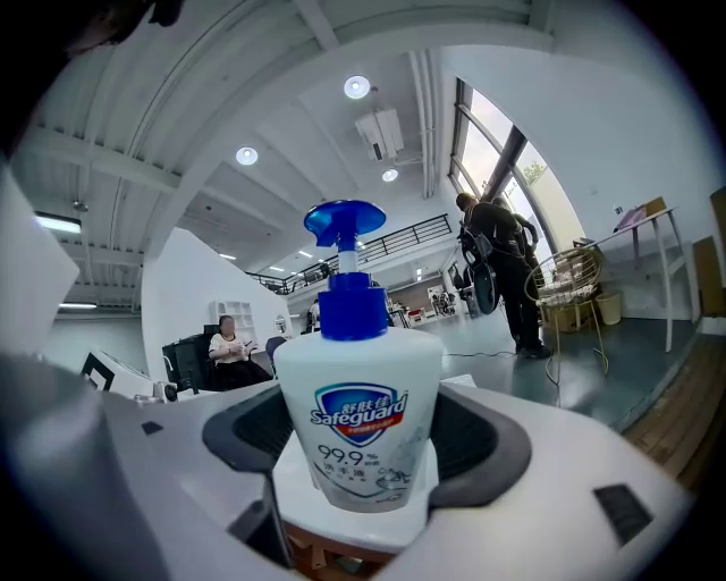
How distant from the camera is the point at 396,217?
242.15 inches

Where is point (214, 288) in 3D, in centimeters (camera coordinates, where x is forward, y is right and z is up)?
(315.2, -332.1, 22.9)

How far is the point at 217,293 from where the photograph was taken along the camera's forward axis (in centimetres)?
318.3

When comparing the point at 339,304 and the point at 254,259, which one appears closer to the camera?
the point at 339,304

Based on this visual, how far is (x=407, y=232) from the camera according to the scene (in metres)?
6.029

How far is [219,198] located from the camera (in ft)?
13.806

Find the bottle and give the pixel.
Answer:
(357, 410)

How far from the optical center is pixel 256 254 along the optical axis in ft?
24.490

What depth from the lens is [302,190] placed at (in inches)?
220.75

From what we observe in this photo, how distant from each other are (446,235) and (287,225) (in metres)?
6.547

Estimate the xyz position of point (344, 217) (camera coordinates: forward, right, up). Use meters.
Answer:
(0.077, -0.009, 0.039)

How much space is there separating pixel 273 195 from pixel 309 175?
1.559 metres

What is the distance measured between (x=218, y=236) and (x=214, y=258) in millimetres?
3616

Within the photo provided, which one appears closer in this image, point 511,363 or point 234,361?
point 511,363

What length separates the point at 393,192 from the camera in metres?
5.942

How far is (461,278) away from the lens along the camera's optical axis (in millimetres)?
4720

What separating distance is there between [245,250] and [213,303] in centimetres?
532.1

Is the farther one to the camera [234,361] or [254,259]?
[254,259]
